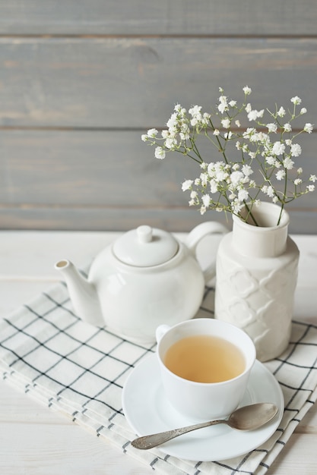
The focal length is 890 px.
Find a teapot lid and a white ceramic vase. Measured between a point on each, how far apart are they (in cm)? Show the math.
Teapot lid: at (145, 246), depth ≈ 94.6 cm
White ceramic vase: at (259, 280), depth ≈ 89.9 cm
Offset across the image ≈ 12.1 cm
Depth offset = 94.6 - 89.9 = 4.7 cm
Total distance = sqrt(offset across the image^2 + depth offset^2) = sqrt(12.1^2 + 4.7^2) = 13.0 cm
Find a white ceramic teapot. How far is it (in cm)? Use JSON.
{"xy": [141, 282], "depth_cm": 93.4}
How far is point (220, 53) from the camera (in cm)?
109.1
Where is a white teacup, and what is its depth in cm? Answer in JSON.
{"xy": [205, 391], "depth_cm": 81.7}
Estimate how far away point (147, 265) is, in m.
0.938
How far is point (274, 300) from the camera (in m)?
0.912
